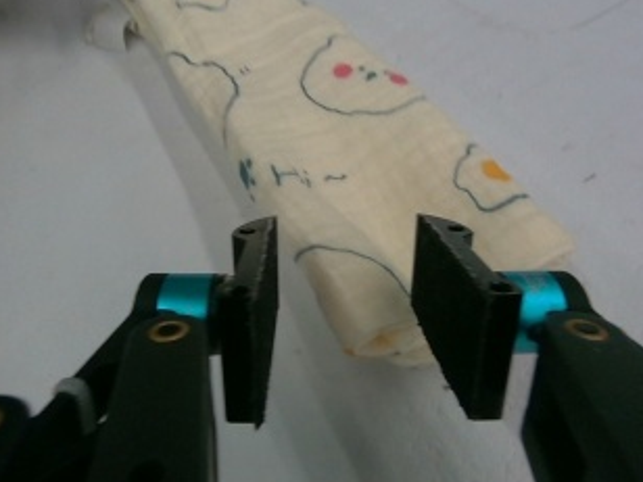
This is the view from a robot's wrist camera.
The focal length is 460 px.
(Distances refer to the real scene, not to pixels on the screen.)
Between point 387,314 and point 531,23, the distance is 16.2 centimetres.
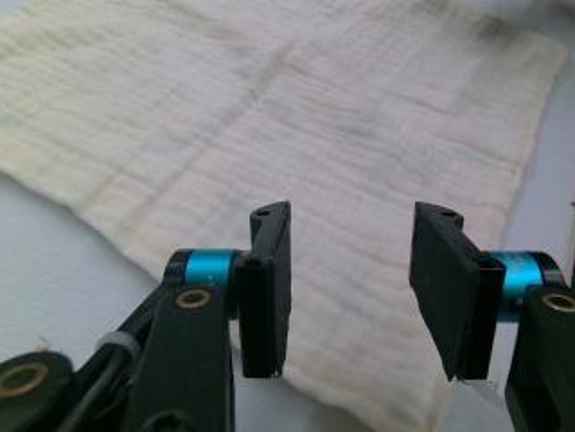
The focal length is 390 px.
Between point 390,351 and point 419,153, the distance is 10.4 centimetres.
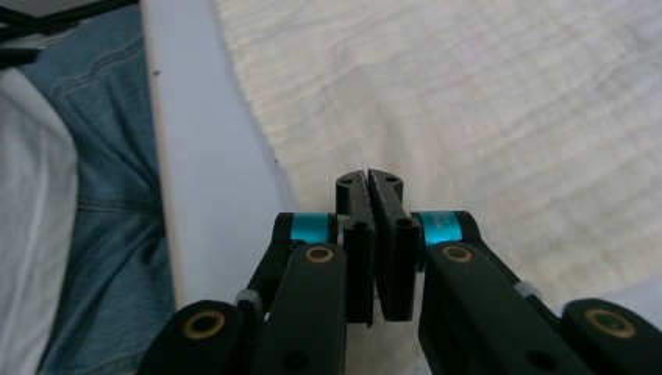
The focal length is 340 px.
Between point 49,49 and point 110,289, the distance is 23.0 centimetres.
